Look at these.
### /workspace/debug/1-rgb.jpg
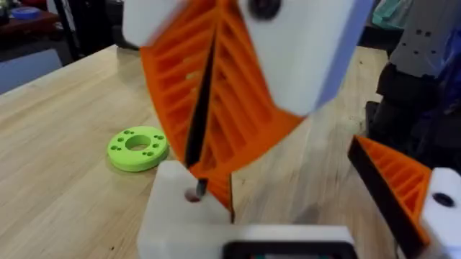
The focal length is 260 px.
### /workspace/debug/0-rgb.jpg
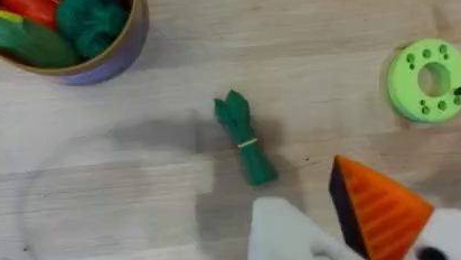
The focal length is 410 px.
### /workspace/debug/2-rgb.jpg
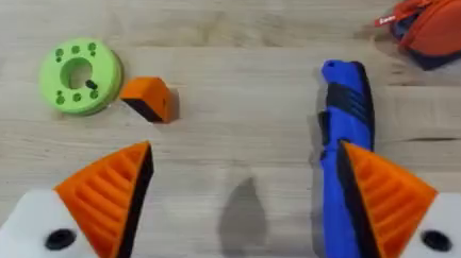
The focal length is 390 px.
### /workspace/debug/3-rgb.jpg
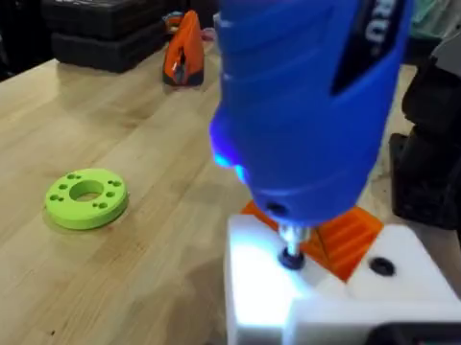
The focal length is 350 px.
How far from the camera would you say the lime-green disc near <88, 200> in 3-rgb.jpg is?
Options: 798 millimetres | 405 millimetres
405 millimetres
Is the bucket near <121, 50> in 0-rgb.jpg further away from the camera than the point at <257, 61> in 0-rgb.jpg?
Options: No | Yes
No
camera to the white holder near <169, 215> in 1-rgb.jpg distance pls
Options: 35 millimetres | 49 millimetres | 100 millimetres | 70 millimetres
100 millimetres
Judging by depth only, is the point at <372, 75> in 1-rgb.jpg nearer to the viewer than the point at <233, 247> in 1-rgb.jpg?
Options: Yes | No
No
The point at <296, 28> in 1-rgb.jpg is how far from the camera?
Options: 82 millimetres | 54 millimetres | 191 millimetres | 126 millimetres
82 millimetres
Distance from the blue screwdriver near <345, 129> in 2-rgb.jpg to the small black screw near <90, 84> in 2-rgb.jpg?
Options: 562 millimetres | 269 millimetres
269 millimetres
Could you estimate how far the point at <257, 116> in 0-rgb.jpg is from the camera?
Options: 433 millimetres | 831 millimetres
433 millimetres
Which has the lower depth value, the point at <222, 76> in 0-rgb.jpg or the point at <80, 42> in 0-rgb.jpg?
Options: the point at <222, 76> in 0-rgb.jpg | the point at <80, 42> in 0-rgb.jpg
the point at <80, 42> in 0-rgb.jpg
